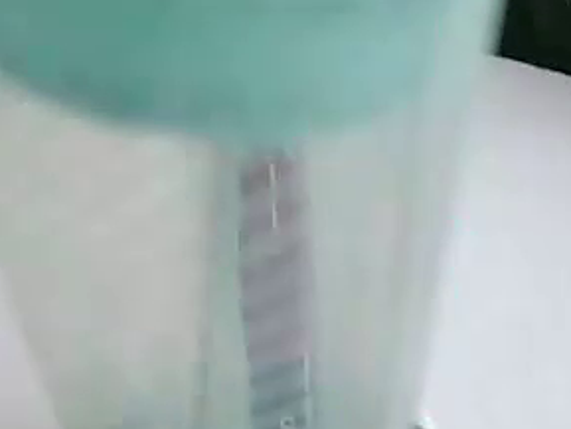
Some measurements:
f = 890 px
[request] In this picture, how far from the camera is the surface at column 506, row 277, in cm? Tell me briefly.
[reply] The surface at column 506, row 277 sits about 35.1 cm away.
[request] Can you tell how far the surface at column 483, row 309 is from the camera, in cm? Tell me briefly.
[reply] 33.9 cm or so.
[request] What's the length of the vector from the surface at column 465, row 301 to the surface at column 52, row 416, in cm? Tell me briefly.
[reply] 15.8 cm
